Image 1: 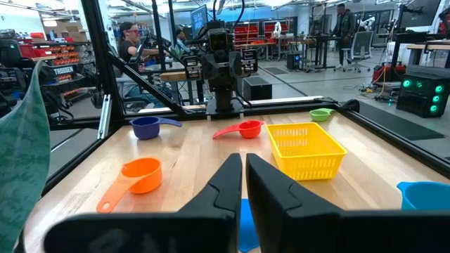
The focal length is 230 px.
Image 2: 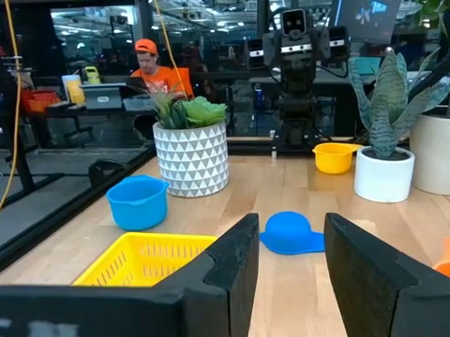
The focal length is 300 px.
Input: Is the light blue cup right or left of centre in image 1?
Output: Right
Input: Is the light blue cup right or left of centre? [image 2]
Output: Left
